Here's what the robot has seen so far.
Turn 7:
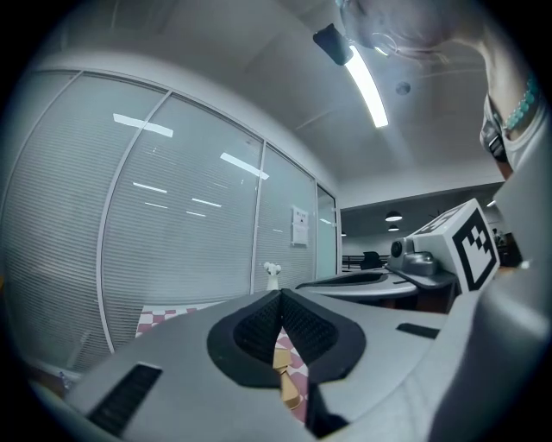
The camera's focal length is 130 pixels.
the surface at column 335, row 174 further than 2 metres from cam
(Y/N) Y.
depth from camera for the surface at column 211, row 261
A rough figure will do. About 0.8 metres.
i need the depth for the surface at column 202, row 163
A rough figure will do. About 0.9 metres.
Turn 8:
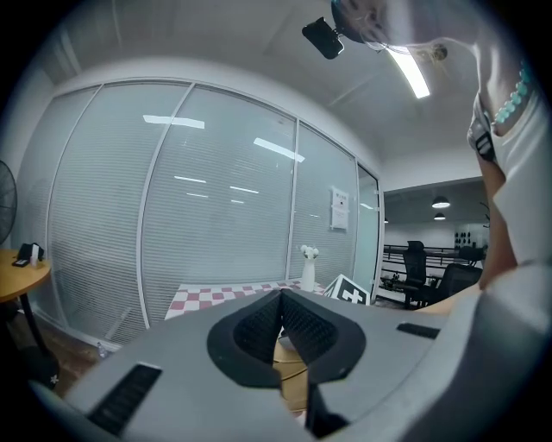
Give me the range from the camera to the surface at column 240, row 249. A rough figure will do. About 0.9 metres.
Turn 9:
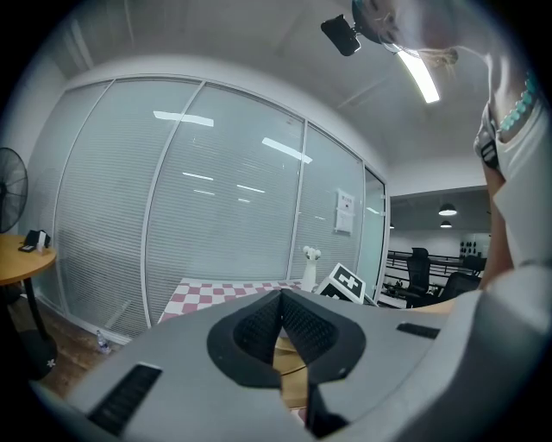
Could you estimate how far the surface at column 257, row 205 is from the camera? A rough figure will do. About 1.0 metres.
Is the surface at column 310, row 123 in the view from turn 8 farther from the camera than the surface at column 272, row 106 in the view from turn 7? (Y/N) N.
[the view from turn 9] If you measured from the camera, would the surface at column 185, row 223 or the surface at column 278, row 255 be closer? The surface at column 185, row 223.
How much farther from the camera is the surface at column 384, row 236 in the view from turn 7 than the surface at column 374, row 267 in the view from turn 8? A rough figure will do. 2.1 metres.
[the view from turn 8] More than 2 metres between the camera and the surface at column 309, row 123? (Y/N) N.
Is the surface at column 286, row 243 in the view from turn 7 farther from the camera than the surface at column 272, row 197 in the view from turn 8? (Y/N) Y.
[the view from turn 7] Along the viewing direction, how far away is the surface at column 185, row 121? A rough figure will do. About 0.8 metres.
